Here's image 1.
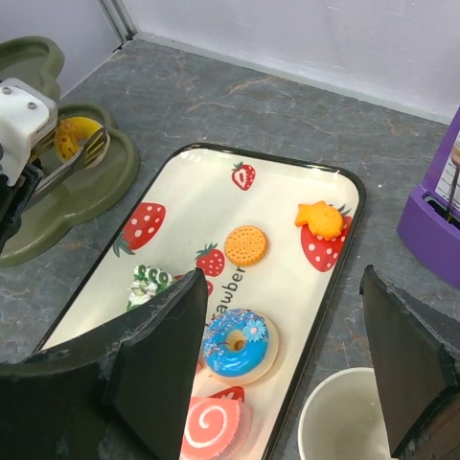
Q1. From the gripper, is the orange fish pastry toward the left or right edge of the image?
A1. Right

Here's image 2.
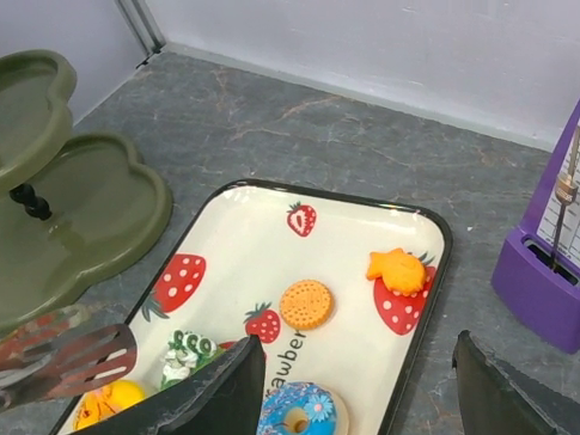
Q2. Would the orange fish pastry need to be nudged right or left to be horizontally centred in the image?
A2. Left

